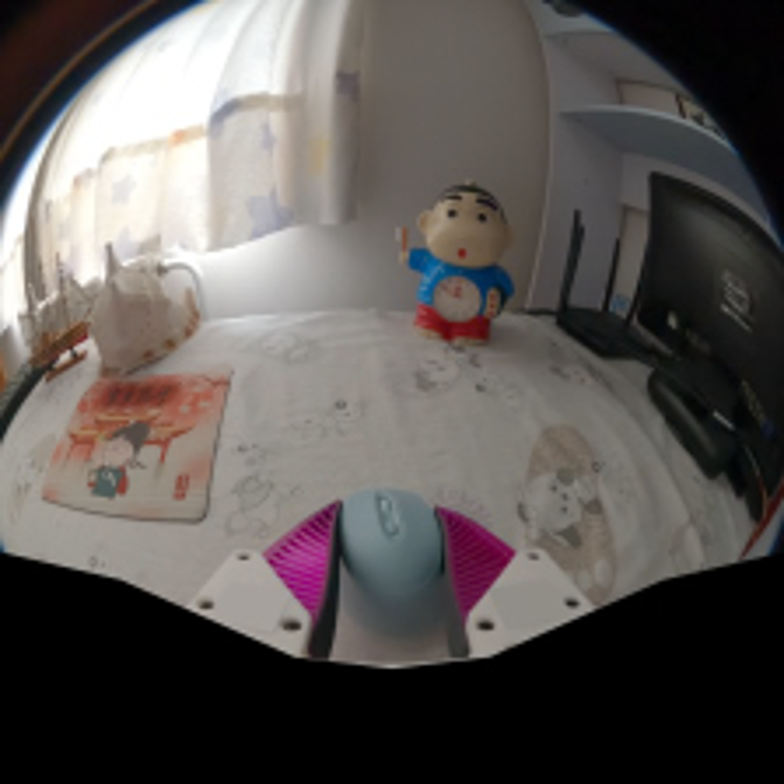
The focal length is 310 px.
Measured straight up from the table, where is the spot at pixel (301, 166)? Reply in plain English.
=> The spot at pixel (301, 166) is 25.5 cm above the table.
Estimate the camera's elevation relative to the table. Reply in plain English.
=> The camera is 19.3 cm above the table.
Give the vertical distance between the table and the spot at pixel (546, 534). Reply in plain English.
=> The spot at pixel (546, 534) is 0.0 cm above the table.
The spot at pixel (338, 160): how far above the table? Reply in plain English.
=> The spot at pixel (338, 160) is 25.7 cm above the table.
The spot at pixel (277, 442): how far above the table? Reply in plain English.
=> Relative to the table, the height of the spot at pixel (277, 442) is 0.0 cm.
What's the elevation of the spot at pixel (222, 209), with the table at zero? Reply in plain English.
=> The spot at pixel (222, 209) is 18.2 cm above the table.
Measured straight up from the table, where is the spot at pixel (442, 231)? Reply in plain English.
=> Measured up from the table, the spot at pixel (442, 231) is at 14.9 cm.
